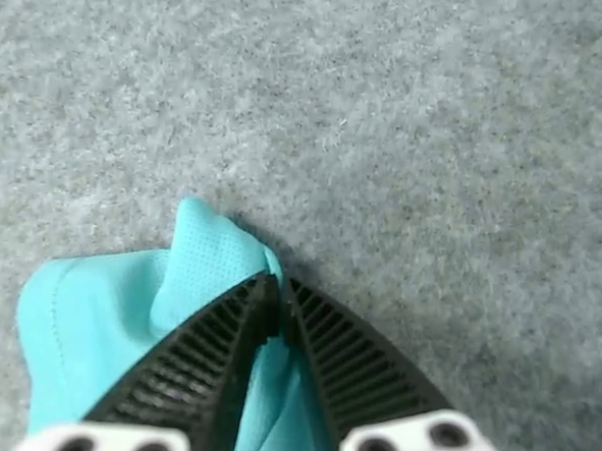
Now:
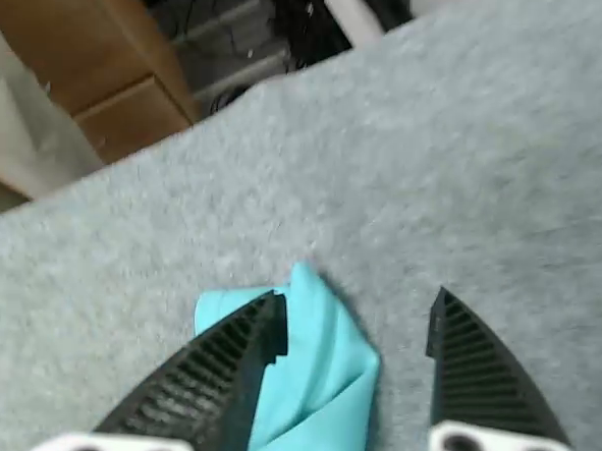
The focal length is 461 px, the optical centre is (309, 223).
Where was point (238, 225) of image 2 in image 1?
[103, 140]
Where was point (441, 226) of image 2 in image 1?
[473, 123]
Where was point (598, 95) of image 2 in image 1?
out of view
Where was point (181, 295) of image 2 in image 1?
[11, 269]
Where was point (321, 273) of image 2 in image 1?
[247, 222]
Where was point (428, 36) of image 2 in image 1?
out of view
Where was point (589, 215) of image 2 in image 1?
out of view
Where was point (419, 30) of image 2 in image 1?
out of view
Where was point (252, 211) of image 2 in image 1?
[125, 113]
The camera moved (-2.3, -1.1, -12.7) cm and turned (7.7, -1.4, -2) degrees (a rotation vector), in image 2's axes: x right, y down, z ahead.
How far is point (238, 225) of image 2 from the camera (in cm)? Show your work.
Match in image 1: (103, 140)
Lens distortion: small
Corrected for the turn = (103, 140) rotated by (-7.7, 1.4, 2) degrees = (121, 197)
Shift in x = 121 − 238 = -117 px
Pixels from centre = 121 − 309 = -188 px
Depth = (focal length × move right − pixels from centre × move ahead) / shift = (461 × (-2.3) − (-188) × (-12.7)) / (-117) = (-1060.3 − 2387.6) / (-117) = -3447.9 / (-117) = 29.5 cm
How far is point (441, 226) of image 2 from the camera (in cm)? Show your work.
Match in image 1: (473, 123)
Lens distortion: small
Corrected for the turn = (473, 123) rotated by (-7.7, 1.4, 2) degrees = (485, 192)
Shift in x = 485 − 441 = 44 px
Pixels from centre = 485 − 309 = 176 px
Depth = (focal length × move right − pixels from centre × move ahead) / shift = (461 × (-2.3) − 176 × (-12.7)) / 44 = (-1060.3 − (-2235.2)) / 44 = 1174.9 / 44 = 26.7 cm
